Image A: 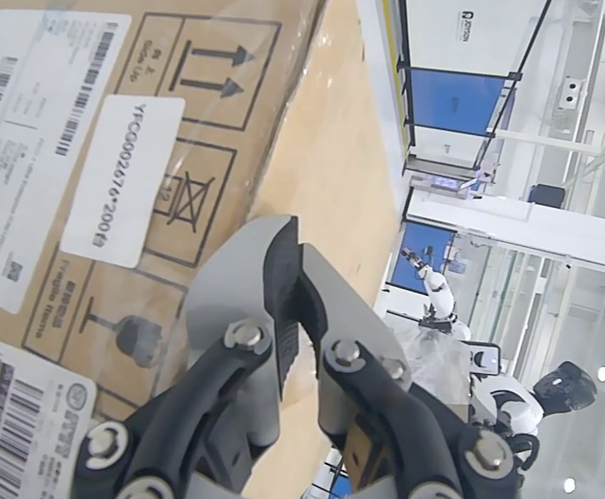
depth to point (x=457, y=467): 69 millimeters.
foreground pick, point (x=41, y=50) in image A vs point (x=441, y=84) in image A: Point (x=41, y=50) in image A.
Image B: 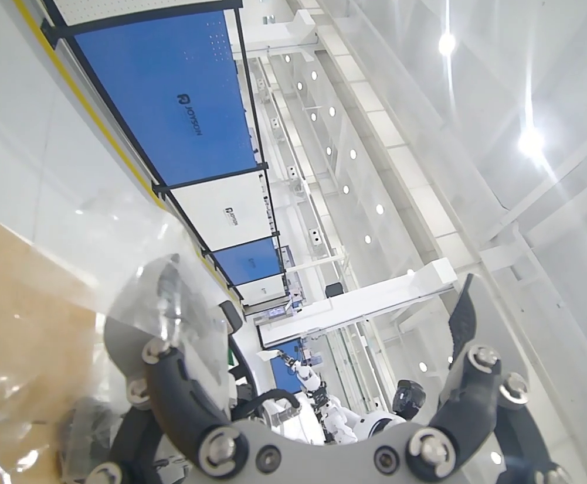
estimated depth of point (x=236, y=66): 2203 millimeters.
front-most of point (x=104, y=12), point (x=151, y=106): Point (x=104, y=12).
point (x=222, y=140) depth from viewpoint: 2692 millimeters.
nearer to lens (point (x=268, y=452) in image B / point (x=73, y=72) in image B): Point (x=268, y=452) in image B.
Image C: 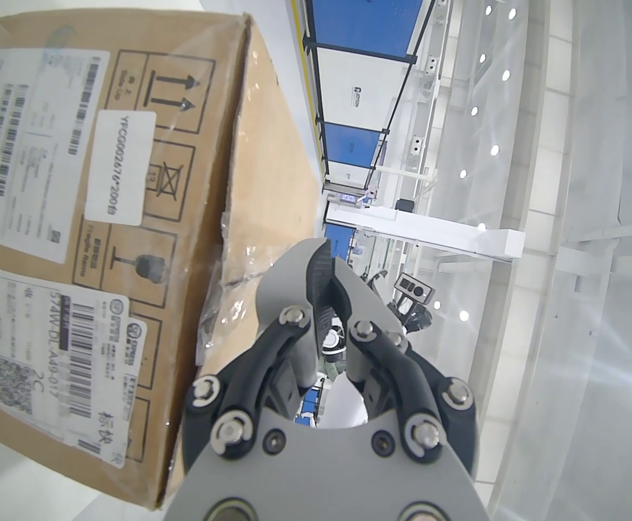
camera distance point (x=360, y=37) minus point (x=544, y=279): -1348 millimeters.
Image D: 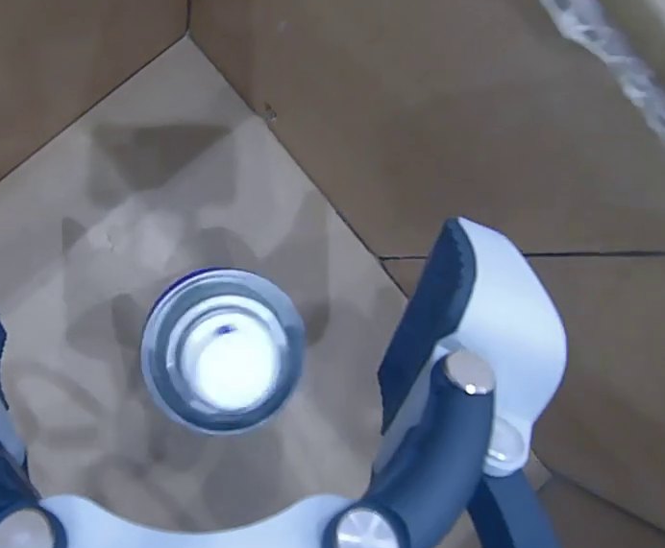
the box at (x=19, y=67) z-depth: 124 millimeters.
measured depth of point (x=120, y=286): 196 millimeters.
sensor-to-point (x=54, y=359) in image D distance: 186 millimeters.
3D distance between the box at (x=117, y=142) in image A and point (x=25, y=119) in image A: 40 millimeters.
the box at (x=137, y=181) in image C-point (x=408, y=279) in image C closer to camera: The box at (x=137, y=181) in image C.
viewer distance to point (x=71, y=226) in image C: 112 millimeters.
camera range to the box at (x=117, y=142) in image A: 115 millimeters.
